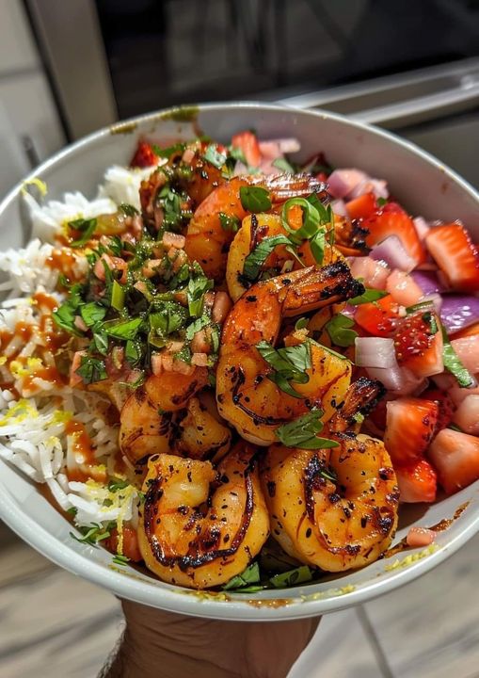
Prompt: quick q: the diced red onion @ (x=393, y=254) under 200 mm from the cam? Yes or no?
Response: No

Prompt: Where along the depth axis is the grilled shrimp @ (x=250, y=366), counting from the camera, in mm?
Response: 302 mm

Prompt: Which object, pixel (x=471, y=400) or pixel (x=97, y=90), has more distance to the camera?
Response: Pixel (x=97, y=90)

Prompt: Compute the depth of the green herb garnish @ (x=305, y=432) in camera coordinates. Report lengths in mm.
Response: 301 mm

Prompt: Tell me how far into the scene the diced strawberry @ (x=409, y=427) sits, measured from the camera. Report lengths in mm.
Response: 328 mm

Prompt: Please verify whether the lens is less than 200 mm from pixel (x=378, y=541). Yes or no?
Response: No

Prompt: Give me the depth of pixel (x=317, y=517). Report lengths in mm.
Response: 297 mm

